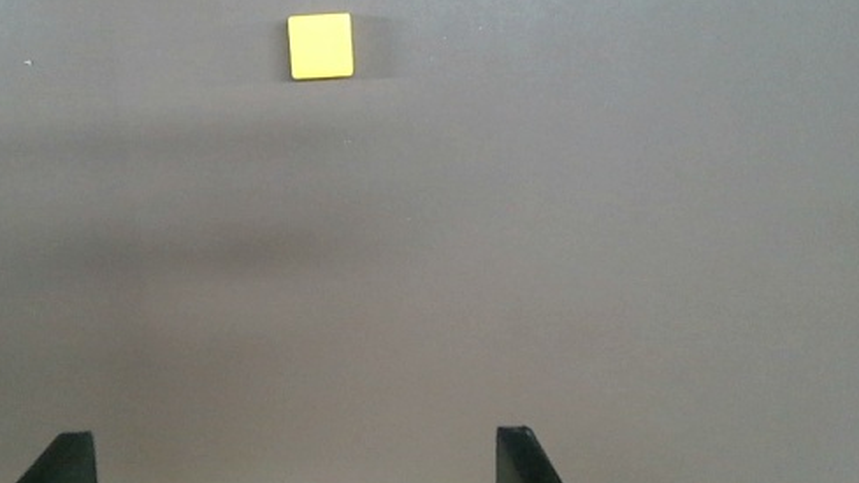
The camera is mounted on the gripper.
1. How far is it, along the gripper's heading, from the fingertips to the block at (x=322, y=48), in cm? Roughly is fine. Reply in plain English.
The forward offset of the block at (x=322, y=48) from the gripper's fingertips along the gripper's axis is 41 centimeters.
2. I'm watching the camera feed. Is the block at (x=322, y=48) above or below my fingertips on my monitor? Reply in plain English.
In the image, the block at (x=322, y=48) is above the fingertips.
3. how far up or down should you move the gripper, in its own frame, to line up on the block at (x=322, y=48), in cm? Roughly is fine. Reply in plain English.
For the arm to point straight at the block at (x=322, y=48), its up/down shift in the gripper's frame is 13 centimeters up.
